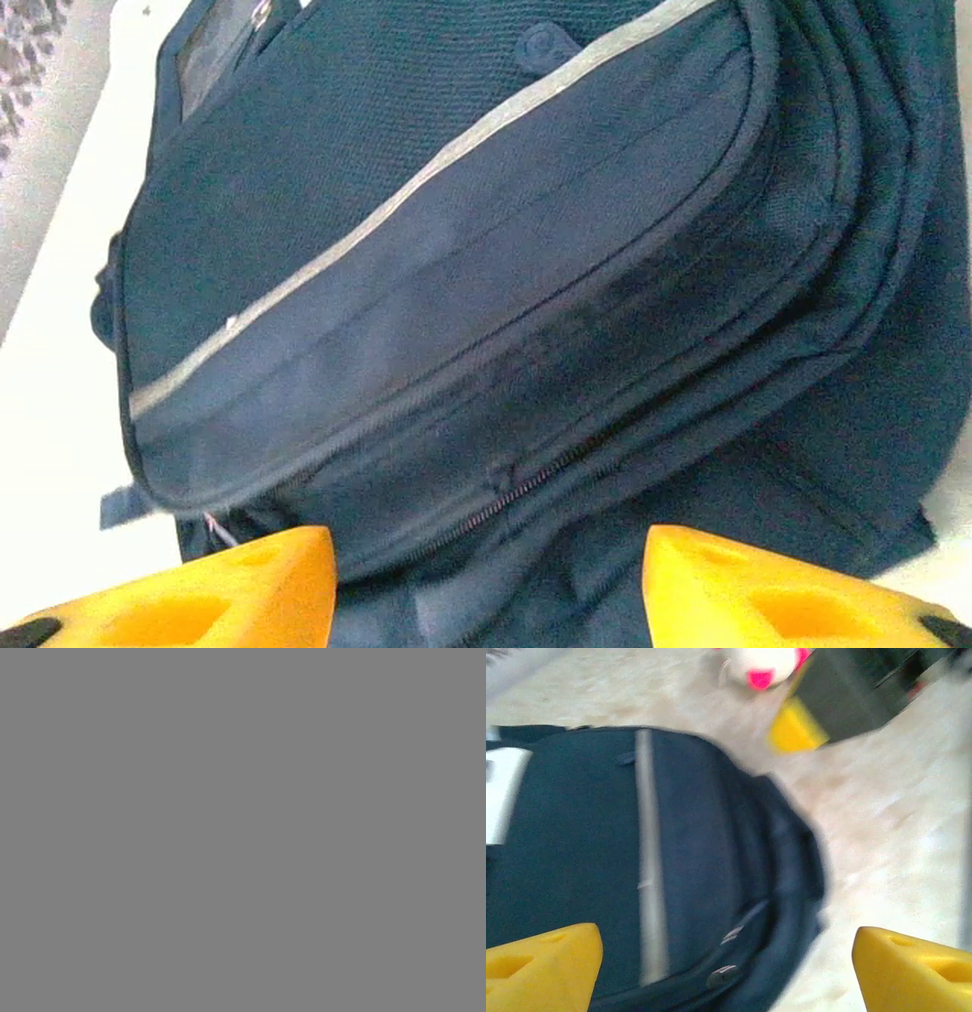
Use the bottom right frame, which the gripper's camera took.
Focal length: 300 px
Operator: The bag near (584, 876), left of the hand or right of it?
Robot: left
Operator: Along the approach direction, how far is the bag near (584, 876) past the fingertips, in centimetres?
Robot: roughly 9.7cm
